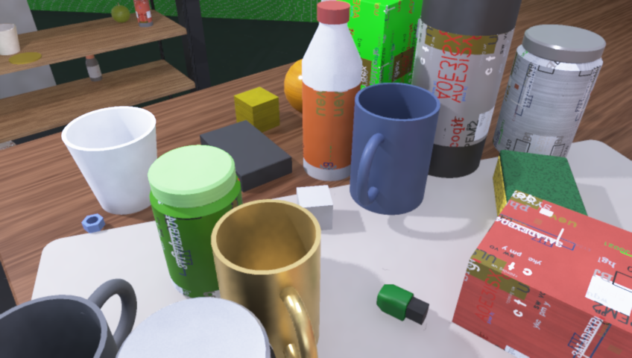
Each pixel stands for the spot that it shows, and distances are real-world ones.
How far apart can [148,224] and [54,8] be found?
3.533m

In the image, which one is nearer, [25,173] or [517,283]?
[517,283]

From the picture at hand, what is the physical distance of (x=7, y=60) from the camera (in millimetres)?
1434

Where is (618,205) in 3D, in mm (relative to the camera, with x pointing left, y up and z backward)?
(-303, -27, -464)

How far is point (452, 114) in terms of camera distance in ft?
1.497

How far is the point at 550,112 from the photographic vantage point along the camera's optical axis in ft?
1.549

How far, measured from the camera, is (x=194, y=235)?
0.320 m

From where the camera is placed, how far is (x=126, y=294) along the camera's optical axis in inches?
12.09

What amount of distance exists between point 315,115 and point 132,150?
17.3cm

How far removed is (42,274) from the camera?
38.7cm

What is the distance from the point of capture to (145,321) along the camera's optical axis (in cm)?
23.2

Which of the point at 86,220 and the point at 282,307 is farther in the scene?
the point at 86,220

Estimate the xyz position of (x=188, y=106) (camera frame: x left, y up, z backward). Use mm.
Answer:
(176, 100, -638)

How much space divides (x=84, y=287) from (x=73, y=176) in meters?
0.175

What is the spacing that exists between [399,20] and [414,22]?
0.114 ft

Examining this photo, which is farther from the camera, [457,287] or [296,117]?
[296,117]

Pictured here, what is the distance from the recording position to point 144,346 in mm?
221
